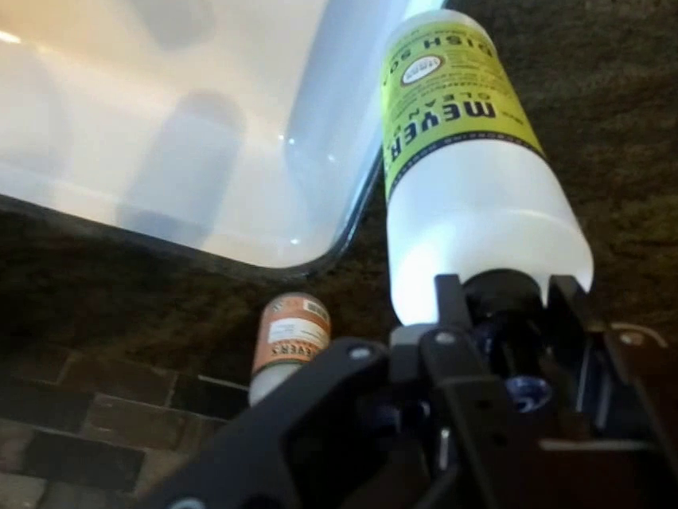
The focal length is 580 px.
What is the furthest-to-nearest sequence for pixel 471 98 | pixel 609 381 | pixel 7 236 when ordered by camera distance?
pixel 7 236
pixel 471 98
pixel 609 381

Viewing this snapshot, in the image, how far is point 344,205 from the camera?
1.801ft

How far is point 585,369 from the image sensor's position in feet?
0.399

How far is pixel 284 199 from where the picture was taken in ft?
2.038

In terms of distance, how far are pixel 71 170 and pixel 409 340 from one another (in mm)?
537

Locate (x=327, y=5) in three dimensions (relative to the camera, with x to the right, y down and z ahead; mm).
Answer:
(-9, -221, 521)

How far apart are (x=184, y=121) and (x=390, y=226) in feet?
1.645

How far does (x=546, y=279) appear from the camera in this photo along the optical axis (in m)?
0.166

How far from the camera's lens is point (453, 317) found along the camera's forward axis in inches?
5.53

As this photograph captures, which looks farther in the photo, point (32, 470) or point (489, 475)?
point (32, 470)

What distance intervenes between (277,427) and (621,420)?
0.197 ft

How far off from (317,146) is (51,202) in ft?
0.803

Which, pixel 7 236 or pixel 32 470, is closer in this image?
pixel 32 470

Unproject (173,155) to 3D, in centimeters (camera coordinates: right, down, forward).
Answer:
(-17.1, -10.4, 63.3)

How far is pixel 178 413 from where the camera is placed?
0.592m

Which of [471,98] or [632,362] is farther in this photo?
[471,98]

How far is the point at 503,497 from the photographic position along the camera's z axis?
7.3 centimetres

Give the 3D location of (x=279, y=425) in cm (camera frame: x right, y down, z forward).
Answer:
(-1.0, 2.9, 10.0)

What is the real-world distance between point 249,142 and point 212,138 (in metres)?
0.045

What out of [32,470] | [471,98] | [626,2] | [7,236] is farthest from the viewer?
[7,236]

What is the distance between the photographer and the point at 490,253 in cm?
16.5

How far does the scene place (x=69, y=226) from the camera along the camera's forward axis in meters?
0.538

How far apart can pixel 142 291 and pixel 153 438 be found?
0.449ft
